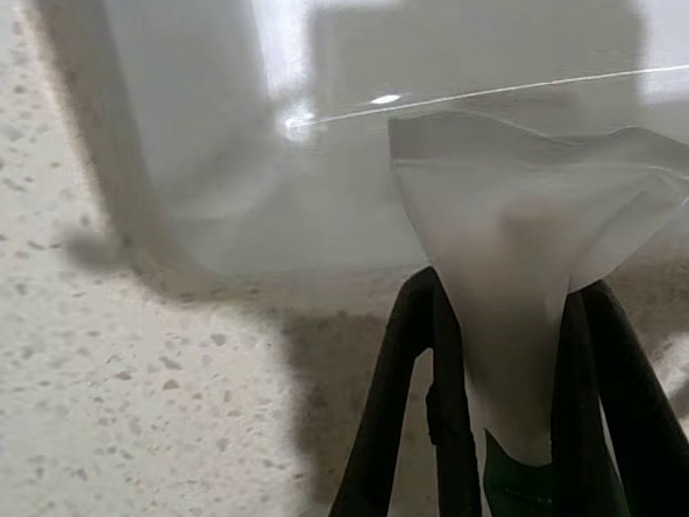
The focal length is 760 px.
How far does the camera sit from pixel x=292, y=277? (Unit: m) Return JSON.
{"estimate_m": 0.203}
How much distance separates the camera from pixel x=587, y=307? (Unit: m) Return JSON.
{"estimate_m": 0.120}
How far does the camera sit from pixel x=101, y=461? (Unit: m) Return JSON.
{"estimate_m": 0.228}
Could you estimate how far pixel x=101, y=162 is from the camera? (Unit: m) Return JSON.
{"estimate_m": 0.194}
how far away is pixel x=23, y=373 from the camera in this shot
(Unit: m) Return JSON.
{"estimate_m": 0.218}
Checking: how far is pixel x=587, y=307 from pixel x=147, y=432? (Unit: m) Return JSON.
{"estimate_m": 0.145}
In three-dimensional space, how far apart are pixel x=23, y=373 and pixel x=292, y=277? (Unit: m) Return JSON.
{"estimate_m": 0.080}
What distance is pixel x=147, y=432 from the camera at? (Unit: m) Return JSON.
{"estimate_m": 0.221}
